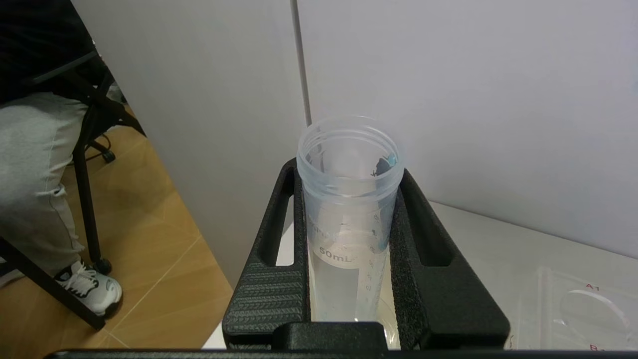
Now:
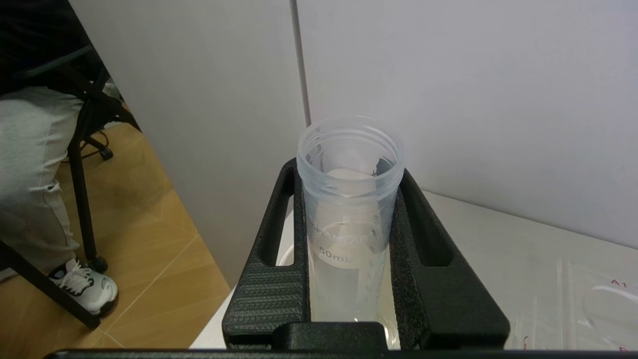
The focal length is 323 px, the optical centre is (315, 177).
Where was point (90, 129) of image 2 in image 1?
[94, 133]
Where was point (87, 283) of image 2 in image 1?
[92, 285]
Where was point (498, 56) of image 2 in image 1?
[489, 77]
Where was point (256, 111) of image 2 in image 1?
[261, 122]
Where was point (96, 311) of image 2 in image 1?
[102, 312]
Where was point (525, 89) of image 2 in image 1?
[514, 107]
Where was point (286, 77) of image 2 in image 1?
[291, 91]
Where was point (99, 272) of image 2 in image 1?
[104, 274]
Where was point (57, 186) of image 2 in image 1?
[62, 191]
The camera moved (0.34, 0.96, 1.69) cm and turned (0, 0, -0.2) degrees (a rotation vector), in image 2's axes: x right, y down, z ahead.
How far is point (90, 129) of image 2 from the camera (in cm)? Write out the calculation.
In image 1: (94, 133)
Lens distortion: small
Corrected for the turn = (94, 133) rotated by (0, 0, 0.2) degrees = (94, 132)
Parallax in x = 94 - 90 = 4 px, too small to triangulate
Depth by eye ≈ 115.2 cm
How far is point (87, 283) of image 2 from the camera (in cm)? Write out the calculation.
In image 1: (92, 285)
Lens distortion: small
Corrected for the turn = (92, 285) rotated by (0, 0, 0.2) degrees = (92, 284)
Parallax in x = 92 - 87 = 5 px, too small to triangulate
Depth by eye ≈ 110.1 cm
